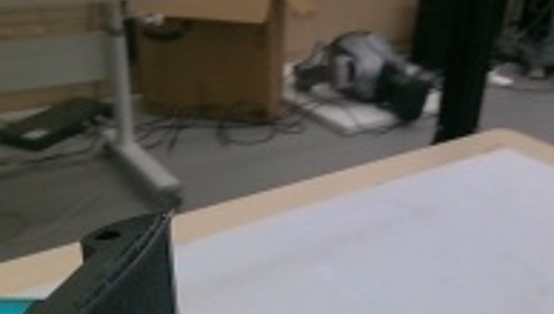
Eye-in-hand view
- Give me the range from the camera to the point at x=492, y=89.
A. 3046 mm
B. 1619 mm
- A
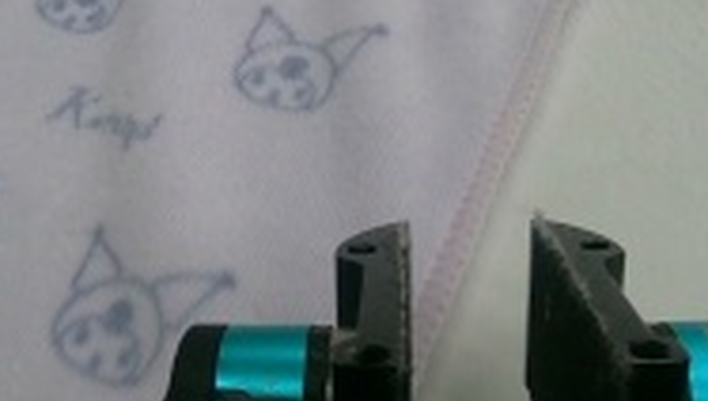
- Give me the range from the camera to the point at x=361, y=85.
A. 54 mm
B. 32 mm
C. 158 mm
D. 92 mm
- C
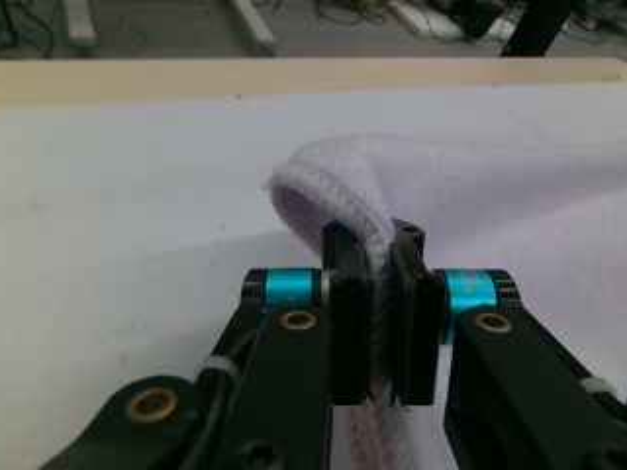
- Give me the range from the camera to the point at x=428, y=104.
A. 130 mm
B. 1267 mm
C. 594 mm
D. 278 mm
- D
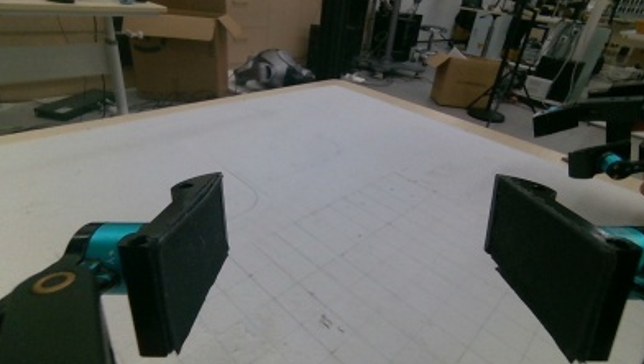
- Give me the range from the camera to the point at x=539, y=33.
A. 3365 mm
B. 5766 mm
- A
